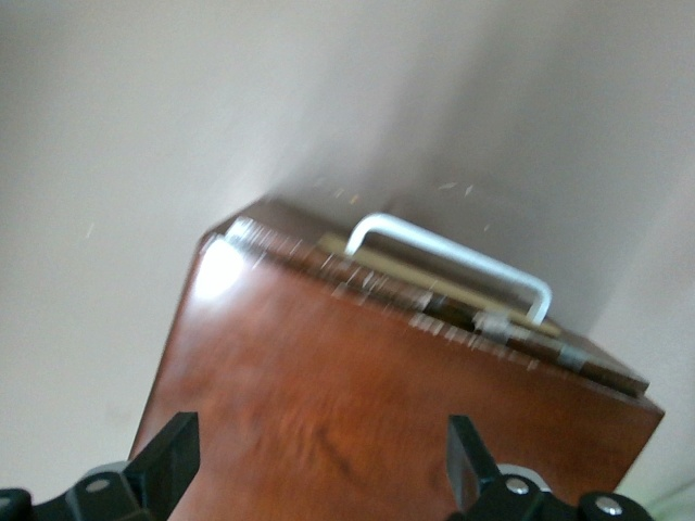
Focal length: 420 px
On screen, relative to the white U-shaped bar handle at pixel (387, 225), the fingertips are lower.
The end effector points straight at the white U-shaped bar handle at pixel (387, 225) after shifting 4.9 cm to the right and 8.0 cm up.
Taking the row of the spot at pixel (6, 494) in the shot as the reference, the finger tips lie above it.
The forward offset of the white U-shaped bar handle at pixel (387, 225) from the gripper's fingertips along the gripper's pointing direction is 30.2 cm.
